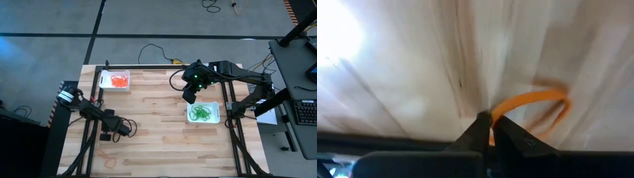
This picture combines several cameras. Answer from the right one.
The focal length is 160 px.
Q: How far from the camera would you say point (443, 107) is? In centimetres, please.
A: 10.7 centimetres.
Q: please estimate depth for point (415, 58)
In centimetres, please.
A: 7.7 centimetres.
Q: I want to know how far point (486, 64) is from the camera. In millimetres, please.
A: 75 millimetres.
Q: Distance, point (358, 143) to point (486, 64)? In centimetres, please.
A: 16.1 centimetres.
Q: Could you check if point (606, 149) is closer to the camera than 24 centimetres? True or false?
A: True.
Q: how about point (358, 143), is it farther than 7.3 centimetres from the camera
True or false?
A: True.
